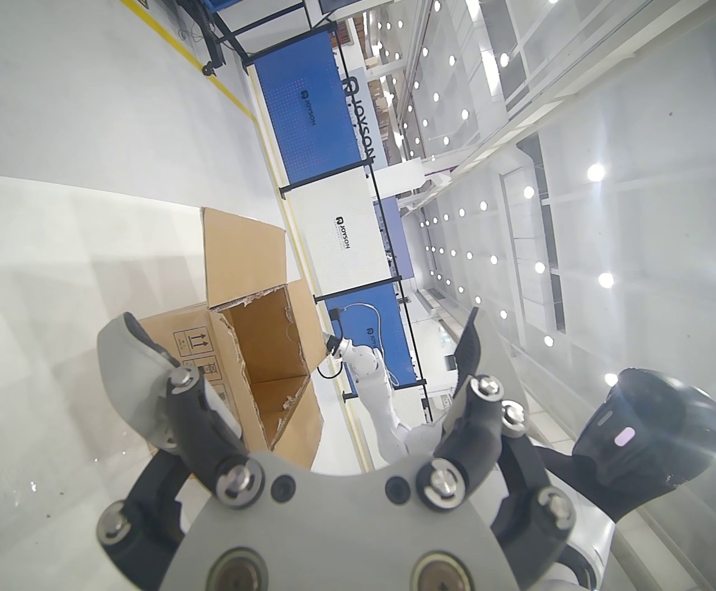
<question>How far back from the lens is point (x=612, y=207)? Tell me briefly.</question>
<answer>Point (x=612, y=207) sits about 3.45m away.</answer>
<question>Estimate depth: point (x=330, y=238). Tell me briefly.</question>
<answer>3.19m.</answer>
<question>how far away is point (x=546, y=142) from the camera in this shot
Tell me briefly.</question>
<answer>4.22m from the camera.</answer>
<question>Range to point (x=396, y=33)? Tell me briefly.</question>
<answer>I'd estimate 6.10m.</answer>
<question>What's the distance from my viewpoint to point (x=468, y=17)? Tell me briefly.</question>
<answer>4.10m from the camera.</answer>
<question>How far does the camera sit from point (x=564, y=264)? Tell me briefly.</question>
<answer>Point (x=564, y=264) sits about 4.43m away.</answer>
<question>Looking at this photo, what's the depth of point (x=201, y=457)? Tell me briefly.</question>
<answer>Around 0.07m.</answer>
